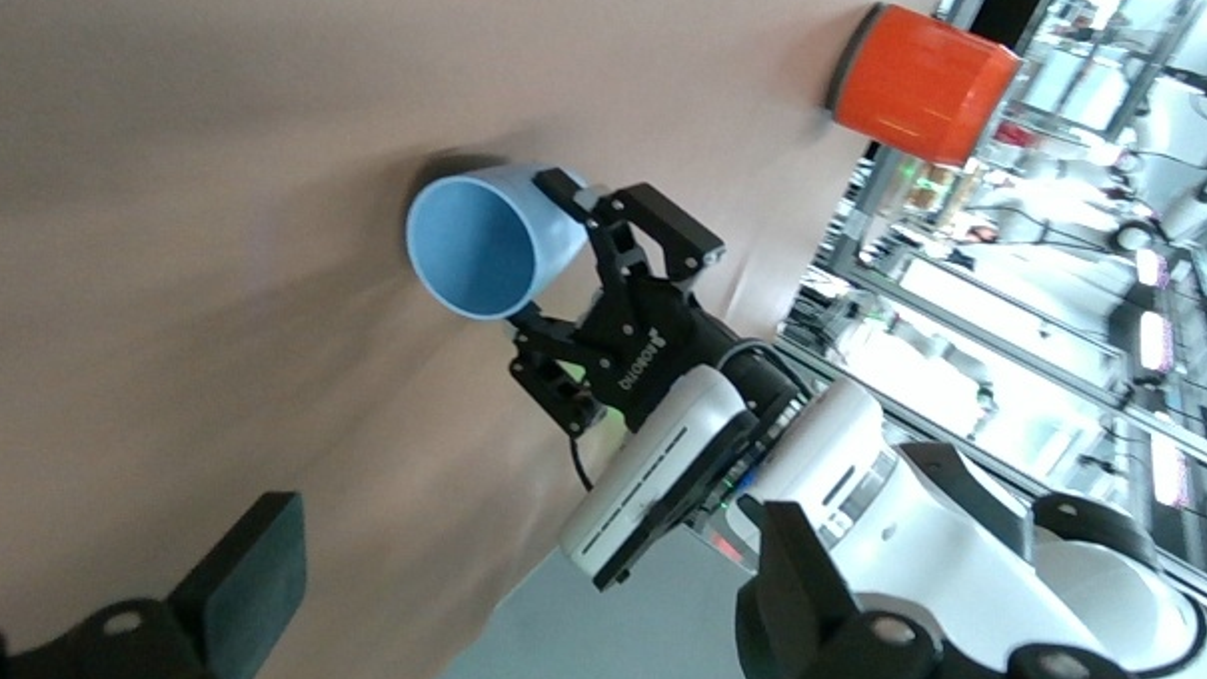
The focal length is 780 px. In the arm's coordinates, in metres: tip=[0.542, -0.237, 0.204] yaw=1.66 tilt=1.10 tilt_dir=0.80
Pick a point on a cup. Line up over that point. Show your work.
Cup: pixel (478, 242)
Spot straight below the gripper: (40, 158)
Offset right in the picture ≈ 0.163 m
Offset up in the picture ≈ -0.169 m
Picture right, in the arm's axes = (cos(yaw), sin(yaw)) = (cos(1.66), sin(1.66)) = (-0.089, 0.996)
Picture up, in the arm's axes = (-sin(yaw), cos(yaw)) = (-0.996, -0.089)
Move = offset right · picture right + offset up · picture up = 0.163 · (-0.089, 0.996) + (-0.169) · (-0.996, -0.089) = (0.154, 0.177) m
Target = tip + move = (0.542, -0.237) + (0.154, 0.177) = (0.696, -0.060) m
Length of the move = √(0.154² + 0.177²) = 0.235 m
Lined up before the move (within 0.02 m)? 0.235 ≥ 0.02, so no
